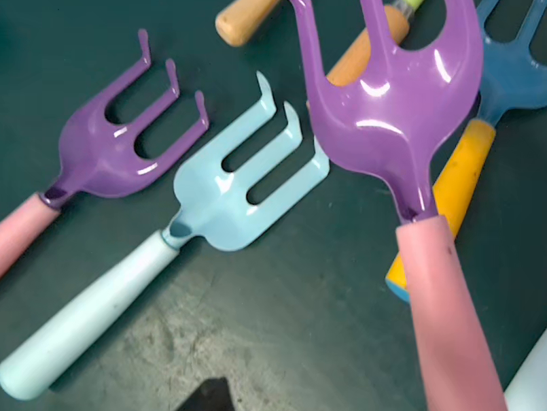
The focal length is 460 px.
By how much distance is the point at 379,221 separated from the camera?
0.889 ft

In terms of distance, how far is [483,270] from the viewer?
247mm

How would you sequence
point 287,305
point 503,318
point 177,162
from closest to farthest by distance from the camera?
point 503,318 → point 287,305 → point 177,162

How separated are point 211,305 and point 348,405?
9.5 cm

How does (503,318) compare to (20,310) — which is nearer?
(503,318)

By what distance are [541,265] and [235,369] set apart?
18.2 centimetres

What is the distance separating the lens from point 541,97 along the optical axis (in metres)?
0.25

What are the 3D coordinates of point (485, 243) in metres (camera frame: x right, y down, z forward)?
(0.124, 0.021, 0.249)

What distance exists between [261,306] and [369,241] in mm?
71

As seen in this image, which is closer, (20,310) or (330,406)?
(330,406)

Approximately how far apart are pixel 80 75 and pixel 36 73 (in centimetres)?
3.4

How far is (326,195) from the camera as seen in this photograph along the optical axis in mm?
284

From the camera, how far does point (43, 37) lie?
0.37 metres

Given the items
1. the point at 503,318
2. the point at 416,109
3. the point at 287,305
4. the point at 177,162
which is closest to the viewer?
the point at 416,109

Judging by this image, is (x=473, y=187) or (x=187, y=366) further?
(x=187, y=366)

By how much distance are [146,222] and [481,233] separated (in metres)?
0.21

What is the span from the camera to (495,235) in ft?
0.81

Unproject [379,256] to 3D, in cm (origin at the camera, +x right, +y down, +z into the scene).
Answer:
(6.4, 2.8, 26.6)

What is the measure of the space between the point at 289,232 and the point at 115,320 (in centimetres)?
11.1

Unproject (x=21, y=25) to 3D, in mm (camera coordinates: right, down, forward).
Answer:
(-179, -126, 383)

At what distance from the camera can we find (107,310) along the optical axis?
0.29 meters

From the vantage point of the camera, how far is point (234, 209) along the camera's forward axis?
0.29 metres

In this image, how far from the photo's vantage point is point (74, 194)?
1.084 ft
